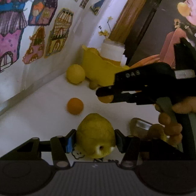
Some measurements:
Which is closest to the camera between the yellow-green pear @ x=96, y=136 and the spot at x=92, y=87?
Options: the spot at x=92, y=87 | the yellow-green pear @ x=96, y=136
the yellow-green pear @ x=96, y=136
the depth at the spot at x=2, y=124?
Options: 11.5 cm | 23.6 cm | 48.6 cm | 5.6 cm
11.5 cm
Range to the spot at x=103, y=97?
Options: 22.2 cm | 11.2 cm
22.2 cm
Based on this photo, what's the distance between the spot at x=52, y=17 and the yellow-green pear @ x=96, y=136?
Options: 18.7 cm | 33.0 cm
18.7 cm
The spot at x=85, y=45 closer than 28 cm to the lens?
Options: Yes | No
No
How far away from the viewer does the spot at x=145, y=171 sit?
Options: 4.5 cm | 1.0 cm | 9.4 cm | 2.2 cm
4.5 cm
